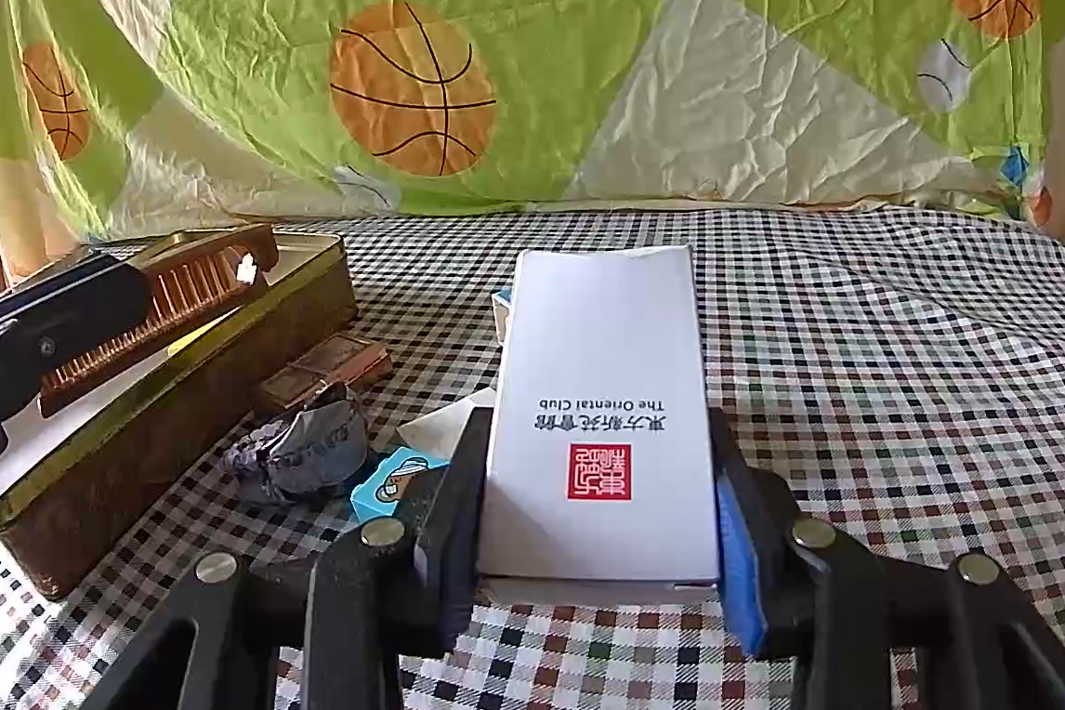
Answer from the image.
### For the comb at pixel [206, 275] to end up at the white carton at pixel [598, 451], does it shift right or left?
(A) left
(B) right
(B)

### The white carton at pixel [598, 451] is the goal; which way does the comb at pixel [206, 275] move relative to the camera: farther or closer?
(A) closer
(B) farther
(A)

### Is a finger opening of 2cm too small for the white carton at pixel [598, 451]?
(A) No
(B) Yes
(B)

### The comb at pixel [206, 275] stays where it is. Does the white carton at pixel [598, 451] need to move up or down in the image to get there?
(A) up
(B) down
(A)

